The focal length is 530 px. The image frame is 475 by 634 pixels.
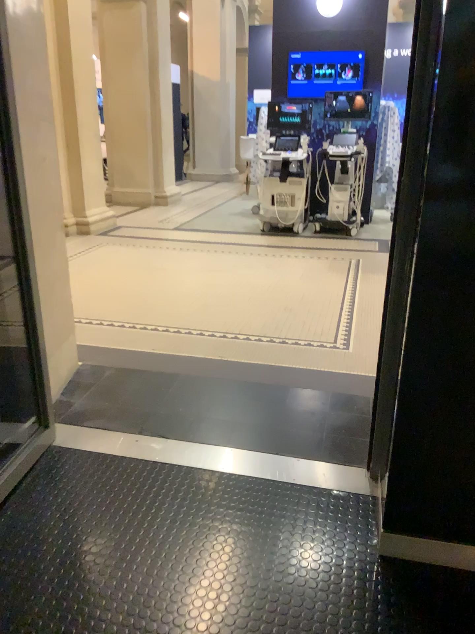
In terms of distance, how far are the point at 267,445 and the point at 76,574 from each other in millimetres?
912

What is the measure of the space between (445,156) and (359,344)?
209 cm

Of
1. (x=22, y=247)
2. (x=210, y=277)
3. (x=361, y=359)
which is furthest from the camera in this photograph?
(x=210, y=277)

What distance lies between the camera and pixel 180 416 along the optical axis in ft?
8.18

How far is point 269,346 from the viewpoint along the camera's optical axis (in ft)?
10.7

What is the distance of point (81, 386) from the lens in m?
2.76

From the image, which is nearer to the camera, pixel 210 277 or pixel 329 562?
pixel 329 562

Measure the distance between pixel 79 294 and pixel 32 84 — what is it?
2.14 meters

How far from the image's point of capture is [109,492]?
1979mm

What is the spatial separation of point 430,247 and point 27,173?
179cm

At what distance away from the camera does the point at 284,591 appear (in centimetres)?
158

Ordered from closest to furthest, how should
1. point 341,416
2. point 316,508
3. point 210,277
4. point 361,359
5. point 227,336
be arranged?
point 316,508, point 341,416, point 361,359, point 227,336, point 210,277

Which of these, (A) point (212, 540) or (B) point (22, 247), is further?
(B) point (22, 247)

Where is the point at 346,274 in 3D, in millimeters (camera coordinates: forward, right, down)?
(4781, 992, -317)

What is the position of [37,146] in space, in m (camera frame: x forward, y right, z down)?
(2.41, -0.91, -0.75)

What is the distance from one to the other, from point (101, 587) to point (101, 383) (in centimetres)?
131

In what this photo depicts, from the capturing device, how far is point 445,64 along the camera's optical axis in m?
1.23

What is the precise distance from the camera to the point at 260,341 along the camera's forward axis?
3338 mm

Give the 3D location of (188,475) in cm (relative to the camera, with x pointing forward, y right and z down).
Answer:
(206, -19, 64)

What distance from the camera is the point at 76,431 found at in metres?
2.32

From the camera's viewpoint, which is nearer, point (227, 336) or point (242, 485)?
point (242, 485)

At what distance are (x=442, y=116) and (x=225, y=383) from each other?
1861 mm

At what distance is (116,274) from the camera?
4.80 metres
